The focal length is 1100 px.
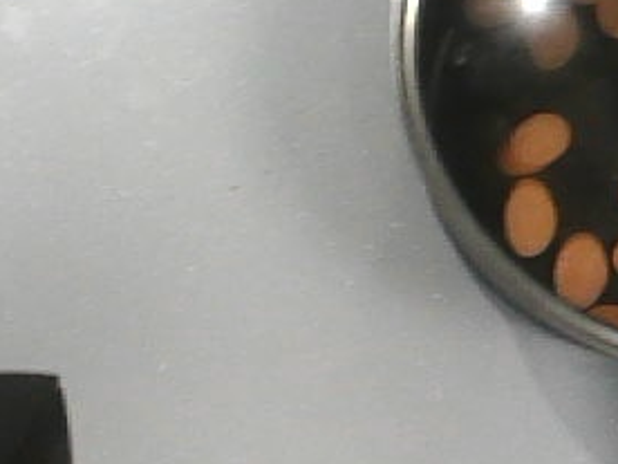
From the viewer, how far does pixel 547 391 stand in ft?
1.189

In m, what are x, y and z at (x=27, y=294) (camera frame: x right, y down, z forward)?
(-0.095, 0.021, 0.384)

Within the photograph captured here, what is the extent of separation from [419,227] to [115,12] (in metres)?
0.133

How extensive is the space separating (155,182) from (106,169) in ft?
0.059

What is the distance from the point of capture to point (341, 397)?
36.9 cm

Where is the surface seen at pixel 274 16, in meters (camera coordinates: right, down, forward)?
(-0.012, -0.076, 0.390)

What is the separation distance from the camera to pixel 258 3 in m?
0.391

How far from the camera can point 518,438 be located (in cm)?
36.1

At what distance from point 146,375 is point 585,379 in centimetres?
14.7

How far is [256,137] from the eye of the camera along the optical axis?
38.4 cm

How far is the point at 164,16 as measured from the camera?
394 mm

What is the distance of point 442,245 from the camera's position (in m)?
0.373

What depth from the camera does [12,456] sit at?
9.5cm

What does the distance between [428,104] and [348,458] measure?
0.132 m

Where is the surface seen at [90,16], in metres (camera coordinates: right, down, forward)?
(-0.077, -0.076, 0.396)

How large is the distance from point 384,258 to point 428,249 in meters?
0.016

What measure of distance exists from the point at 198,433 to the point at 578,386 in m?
0.128

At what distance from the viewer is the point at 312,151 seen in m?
0.382
